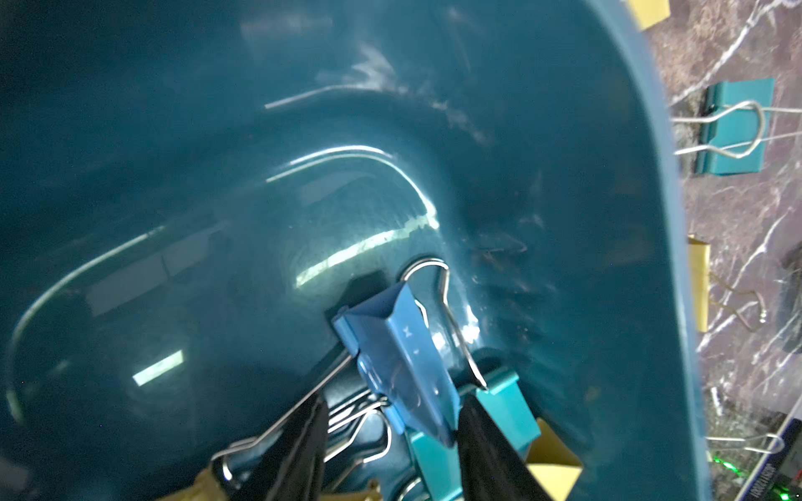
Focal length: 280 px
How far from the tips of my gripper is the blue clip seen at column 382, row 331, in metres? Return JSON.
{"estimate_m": 0.033}

